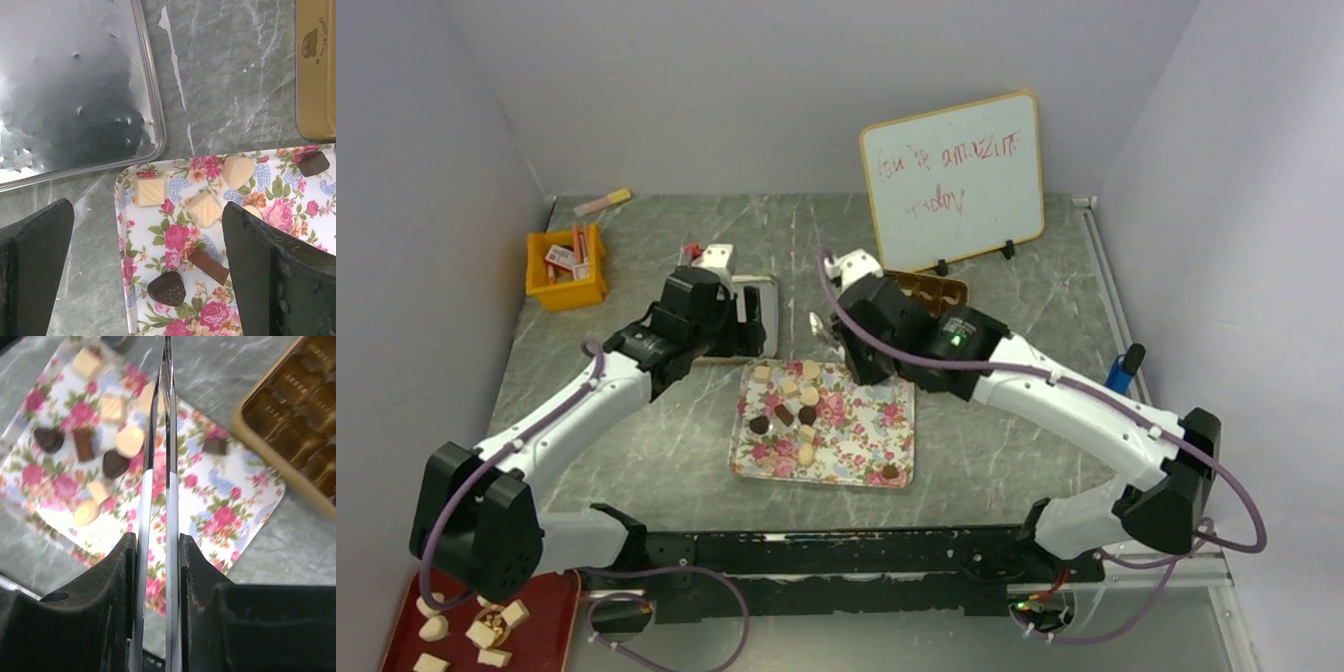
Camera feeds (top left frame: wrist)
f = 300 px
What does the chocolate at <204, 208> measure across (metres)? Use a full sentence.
The real-world width of the chocolate at <204, 208> is close to 0.028 m.

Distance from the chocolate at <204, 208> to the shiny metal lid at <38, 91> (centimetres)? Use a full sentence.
The segment joining the shiny metal lid at <38, 91> and the chocolate at <204, 208> has a length of 17.9 cm.

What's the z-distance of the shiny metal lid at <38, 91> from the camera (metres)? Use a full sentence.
In this image, the depth of the shiny metal lid at <38, 91> is roughly 0.261 m.

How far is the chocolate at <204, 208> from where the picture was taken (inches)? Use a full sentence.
In this image, the depth of the chocolate at <204, 208> is roughly 10.8 in.

